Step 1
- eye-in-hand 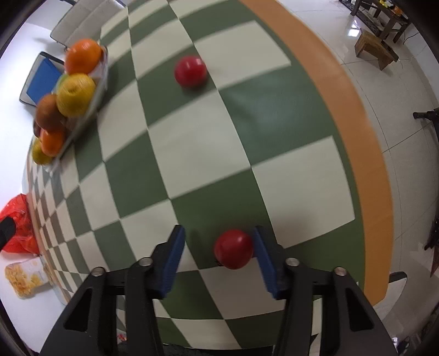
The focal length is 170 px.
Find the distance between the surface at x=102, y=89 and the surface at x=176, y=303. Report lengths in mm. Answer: 287 mm
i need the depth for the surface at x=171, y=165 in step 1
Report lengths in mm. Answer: 149 mm
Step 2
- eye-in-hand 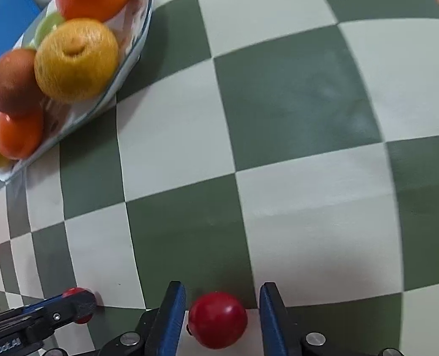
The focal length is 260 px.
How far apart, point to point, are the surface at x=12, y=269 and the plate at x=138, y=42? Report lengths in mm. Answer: 322 mm
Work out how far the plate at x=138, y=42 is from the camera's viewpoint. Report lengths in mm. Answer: 142 mm
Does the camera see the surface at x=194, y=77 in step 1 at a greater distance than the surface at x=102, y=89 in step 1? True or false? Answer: False
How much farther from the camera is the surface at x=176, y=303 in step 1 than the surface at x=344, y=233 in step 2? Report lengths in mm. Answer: 50 mm
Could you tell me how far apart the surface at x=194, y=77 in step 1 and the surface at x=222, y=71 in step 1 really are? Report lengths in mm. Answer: 30 mm
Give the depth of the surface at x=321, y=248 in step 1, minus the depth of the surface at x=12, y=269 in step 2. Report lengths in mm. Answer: -133 mm
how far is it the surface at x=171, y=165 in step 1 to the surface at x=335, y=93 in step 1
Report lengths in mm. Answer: 163 mm
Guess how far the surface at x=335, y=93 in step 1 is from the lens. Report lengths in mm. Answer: 104 mm
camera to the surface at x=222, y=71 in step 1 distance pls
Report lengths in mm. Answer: 130 mm
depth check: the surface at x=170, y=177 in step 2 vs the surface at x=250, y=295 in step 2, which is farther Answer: The surface at x=170, y=177 in step 2
